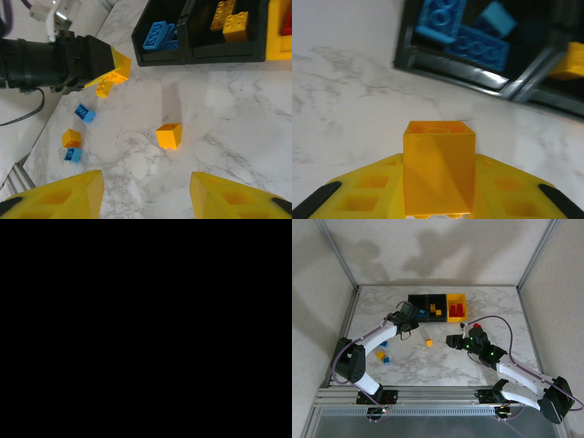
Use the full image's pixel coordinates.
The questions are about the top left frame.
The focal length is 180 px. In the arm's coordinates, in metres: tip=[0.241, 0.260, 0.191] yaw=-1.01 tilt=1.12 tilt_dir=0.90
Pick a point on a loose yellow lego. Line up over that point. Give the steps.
Loose yellow lego: pixel (169, 136)
Spot straight below the gripper: (231, 208)
Error right in the image ≈ -0.062 m
Error up in the image ≈ 0.099 m
Image right, in the arm's axes = (cos(yaw), sin(yaw)) = (cos(-1.01), sin(-1.01)) = (0.532, -0.847)
Image up, in the arm's axes = (-sin(yaw), cos(yaw)) = (0.847, 0.532)
Move = error right × image right + error up × image up = -0.062 × (0.532, -0.847) + 0.099 × (0.847, 0.532) = (0.051, 0.105) m
New position = tip + move = (0.241, 0.260) + (0.051, 0.105) = (0.292, 0.365) m
Distance to move = √(0.051² + 0.105²) = 0.117 m
Lined up before the move (within 0.02 m)? 0.117 ≥ 0.02, so no
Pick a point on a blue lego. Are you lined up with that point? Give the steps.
Blue lego: pixel (85, 112)
Spot straight below the gripper: (231, 208)
Error right in the image ≈ -0.293 m
Error up in the image ≈ 0.227 m
Image right, in the arm's axes = (cos(yaw), sin(yaw)) = (cos(-1.01), sin(-1.01)) = (0.532, -0.847)
Image up, in the arm's axes = (-sin(yaw), cos(yaw)) = (0.847, 0.532)
Move = error right × image right + error up × image up = -0.293 × (0.532, -0.847) + 0.227 × (0.847, 0.532) = (0.036, 0.369) m
New position = tip + move = (0.241, 0.260) + (0.036, 0.369) = (0.277, 0.629) m
Distance to move = √(0.036² + 0.369²) = 0.371 m
Lined up (within 0.02 m)? 0.371 ≥ 0.02, so no
